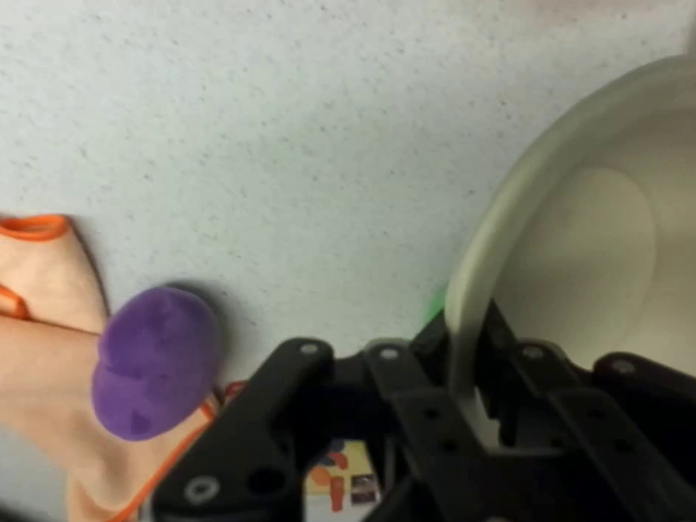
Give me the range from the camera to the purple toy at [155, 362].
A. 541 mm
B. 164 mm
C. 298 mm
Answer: C
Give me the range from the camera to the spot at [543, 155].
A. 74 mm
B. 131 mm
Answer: B
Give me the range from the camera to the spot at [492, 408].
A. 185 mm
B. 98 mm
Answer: B
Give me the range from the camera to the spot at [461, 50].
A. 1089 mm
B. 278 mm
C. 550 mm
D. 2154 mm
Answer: B
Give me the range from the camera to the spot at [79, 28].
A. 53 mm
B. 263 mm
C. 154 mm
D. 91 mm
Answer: B
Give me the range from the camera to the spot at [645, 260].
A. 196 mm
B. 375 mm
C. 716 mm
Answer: A
